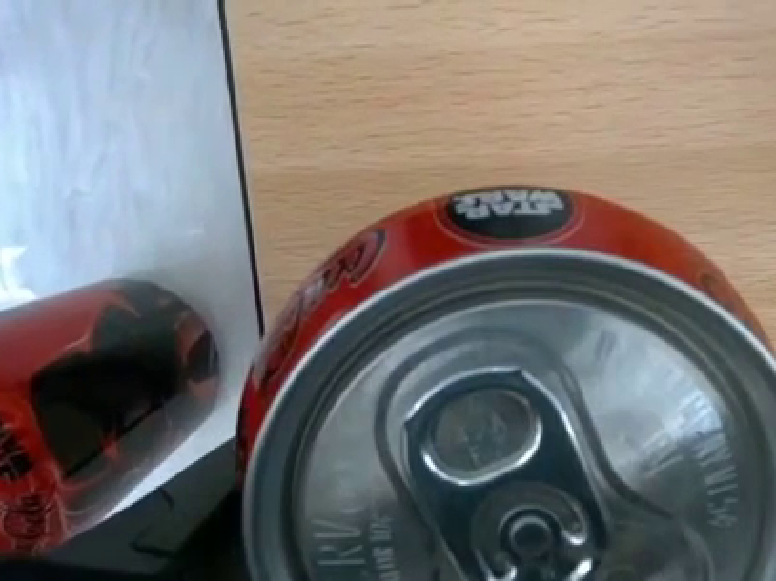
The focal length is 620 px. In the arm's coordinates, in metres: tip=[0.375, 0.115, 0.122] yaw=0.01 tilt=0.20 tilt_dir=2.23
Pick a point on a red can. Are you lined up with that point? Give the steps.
Red can: pixel (20, 410)
Going straight down, the gripper lands at: (488, 447)
Error right in the image ≈ -0.106 m
Error up in the image ≈ -0.003 m
Image right, in the arm's axes = (cos(yaw), sin(yaw)) = (cos(0.01), sin(0.01)) = (1.000, 0.010)
Image up, in the arm's axes = (-sin(yaw), cos(yaw)) = (-0.010, 1.000)
Move = error right × image right + error up × image up = -0.106 × (1.000, 0.010) + (-0.003) × (-0.010, 1.000) = (-0.106, -0.004) m
New position = tip + move = (0.375, 0.115) + (-0.106, -0.004) = (0.269, 0.111) m
Length of the move = √((-0.106)² + (-0.004)²) = 0.106 m
Lined up (within 0.02 m)? 0.106 ≥ 0.02, so no
